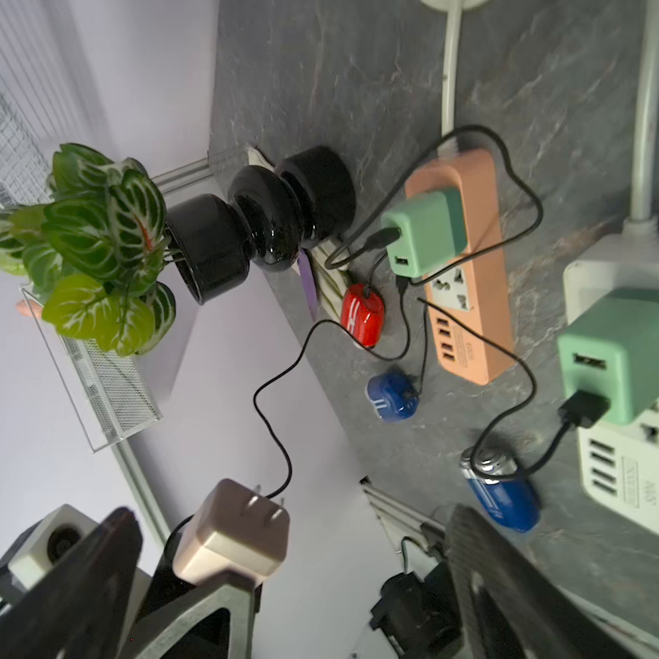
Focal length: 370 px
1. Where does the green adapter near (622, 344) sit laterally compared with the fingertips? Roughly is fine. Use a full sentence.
To line the gripper up with the green adapter near (622, 344), it needs to move 13 cm right.
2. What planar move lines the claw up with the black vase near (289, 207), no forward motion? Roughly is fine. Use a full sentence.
Pointing the fingers straight at the black vase near (289, 207) calls for a shift of 0 cm left and 2 cm up.
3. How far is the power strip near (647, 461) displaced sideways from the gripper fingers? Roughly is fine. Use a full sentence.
The lateral shift required before the jaws line up with the power strip near (647, 461) is 19 cm right.
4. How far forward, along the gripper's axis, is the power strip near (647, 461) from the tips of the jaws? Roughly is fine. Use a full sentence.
Looking down the gripper's axis, the fingertips are behind the power strip near (647, 461) by 9 cm.
